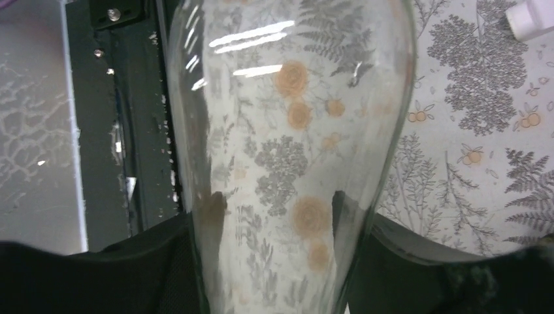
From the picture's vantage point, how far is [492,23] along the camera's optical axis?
0.878 feet

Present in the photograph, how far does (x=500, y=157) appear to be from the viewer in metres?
0.258

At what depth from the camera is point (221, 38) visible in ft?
0.953

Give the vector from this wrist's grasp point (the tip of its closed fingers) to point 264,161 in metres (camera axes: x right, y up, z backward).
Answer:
(-0.014, 0.017, -0.139)

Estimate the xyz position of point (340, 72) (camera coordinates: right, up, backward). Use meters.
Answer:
(0.060, 0.086, -0.278)

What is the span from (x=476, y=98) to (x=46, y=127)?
0.488 meters

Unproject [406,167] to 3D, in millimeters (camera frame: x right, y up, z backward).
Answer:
(123, -7, -272)

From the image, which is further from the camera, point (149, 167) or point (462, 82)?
point (149, 167)

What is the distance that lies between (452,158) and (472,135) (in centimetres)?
2.8

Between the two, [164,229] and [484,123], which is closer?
[164,229]

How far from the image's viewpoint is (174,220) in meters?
0.099

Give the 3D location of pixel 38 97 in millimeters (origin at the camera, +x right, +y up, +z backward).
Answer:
(-309, 80, -358)

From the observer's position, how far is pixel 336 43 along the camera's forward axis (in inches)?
10.86

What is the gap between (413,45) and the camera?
280 millimetres

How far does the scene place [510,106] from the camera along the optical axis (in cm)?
25.9

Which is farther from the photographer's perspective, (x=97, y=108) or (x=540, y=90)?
(x=97, y=108)

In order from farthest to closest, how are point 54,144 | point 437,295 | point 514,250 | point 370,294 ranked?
point 54,144 → point 514,250 → point 370,294 → point 437,295

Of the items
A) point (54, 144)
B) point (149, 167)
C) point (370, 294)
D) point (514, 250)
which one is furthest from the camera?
point (54, 144)

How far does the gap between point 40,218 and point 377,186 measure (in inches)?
15.65

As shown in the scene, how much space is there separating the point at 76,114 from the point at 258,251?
27.9 cm

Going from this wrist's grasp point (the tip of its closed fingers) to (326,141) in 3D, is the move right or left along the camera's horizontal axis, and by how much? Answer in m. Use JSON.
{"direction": "right", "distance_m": 0.046}

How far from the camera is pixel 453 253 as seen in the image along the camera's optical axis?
7.4 centimetres

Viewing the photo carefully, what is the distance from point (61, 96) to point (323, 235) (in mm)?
360

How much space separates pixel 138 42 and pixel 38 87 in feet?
0.494

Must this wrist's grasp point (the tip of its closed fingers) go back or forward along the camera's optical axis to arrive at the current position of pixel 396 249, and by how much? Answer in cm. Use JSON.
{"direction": "back", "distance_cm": 7.8}

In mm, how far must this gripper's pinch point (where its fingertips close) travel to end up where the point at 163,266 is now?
86

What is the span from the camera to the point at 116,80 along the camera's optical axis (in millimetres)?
339
